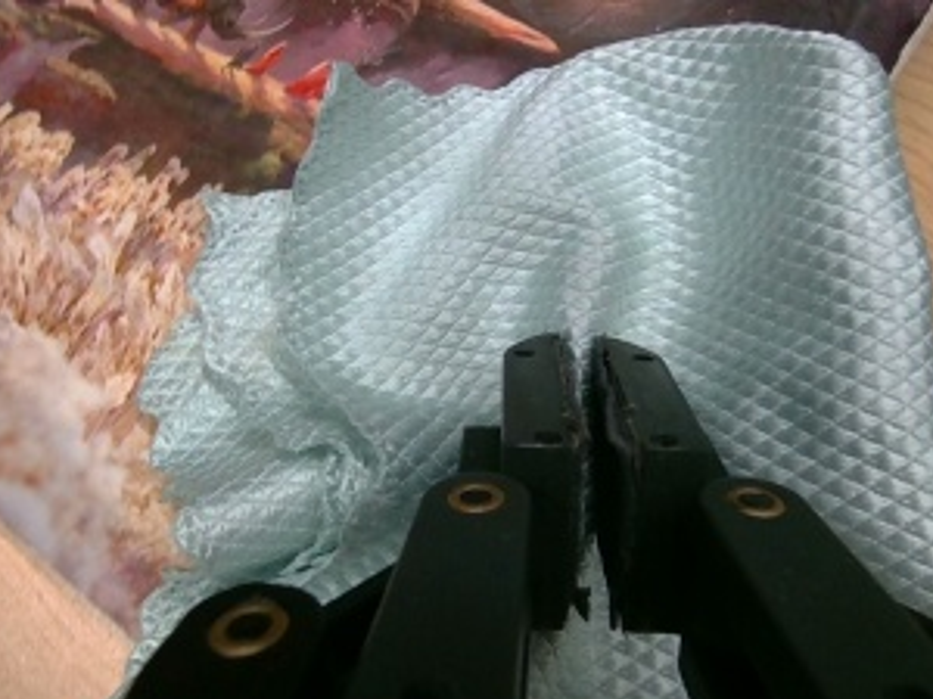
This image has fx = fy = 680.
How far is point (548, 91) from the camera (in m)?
0.108
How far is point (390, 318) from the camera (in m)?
0.099
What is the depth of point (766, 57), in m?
0.098
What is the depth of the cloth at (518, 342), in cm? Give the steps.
Real span ≈ 11.9 cm
Edges: (154, 365), (930, 317)
Span in the image = √((930 − 154)² + (365 − 317)²) = 777 px
Depth = focal length × real span ÷ span in the image = 680 × 11.9 ÷ 777 = 10.4 cm
